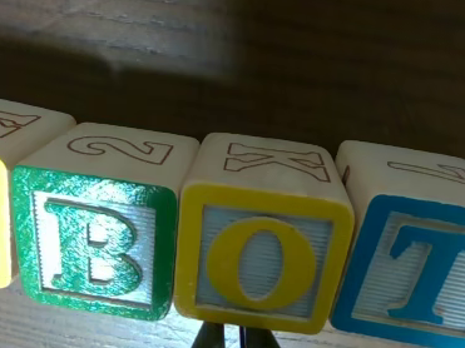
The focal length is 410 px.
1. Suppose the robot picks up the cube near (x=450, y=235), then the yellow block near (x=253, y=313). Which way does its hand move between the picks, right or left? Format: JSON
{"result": "left"}
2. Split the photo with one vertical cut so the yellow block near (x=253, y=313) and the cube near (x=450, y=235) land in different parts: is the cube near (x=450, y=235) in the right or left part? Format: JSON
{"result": "right"}
